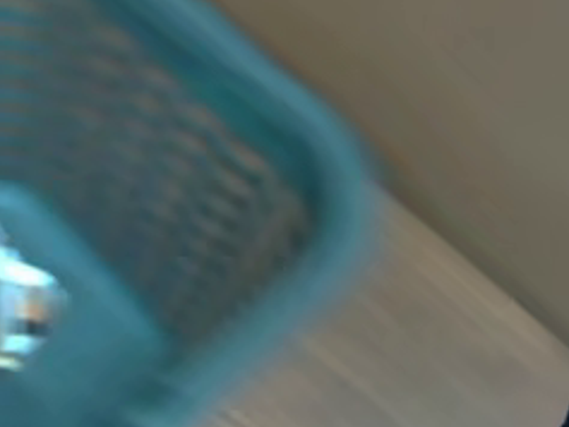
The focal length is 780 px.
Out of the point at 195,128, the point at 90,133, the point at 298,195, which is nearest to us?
the point at 298,195

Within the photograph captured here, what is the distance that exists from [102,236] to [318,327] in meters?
0.198

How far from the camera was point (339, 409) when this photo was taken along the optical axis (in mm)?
613

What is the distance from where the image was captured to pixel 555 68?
1.885 ft

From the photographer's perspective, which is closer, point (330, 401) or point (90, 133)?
point (90, 133)

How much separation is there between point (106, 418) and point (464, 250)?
0.363m

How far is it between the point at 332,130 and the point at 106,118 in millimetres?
164

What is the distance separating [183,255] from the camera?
495mm

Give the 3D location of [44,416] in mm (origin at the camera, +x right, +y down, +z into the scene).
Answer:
(-159, 133, 512)

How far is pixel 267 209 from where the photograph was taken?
411mm

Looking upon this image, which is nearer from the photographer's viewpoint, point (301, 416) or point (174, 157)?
point (174, 157)

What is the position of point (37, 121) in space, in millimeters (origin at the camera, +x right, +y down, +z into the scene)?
(-170, -63, 520)

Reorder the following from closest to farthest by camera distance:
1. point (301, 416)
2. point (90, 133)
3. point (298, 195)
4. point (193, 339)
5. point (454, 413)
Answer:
point (298, 195)
point (90, 133)
point (193, 339)
point (301, 416)
point (454, 413)

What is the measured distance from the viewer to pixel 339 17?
0.683m

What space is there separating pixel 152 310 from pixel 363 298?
7.75 inches

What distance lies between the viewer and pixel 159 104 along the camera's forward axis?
430 millimetres

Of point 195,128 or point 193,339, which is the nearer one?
point 195,128

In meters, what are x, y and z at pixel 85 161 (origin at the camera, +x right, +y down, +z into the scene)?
(-0.134, -0.035, 0.512)

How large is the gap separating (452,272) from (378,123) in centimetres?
14.8

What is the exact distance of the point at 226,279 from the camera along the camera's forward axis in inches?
18.44

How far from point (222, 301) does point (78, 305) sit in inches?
5.50

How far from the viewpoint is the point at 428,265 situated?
0.709 m

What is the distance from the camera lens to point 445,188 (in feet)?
2.335
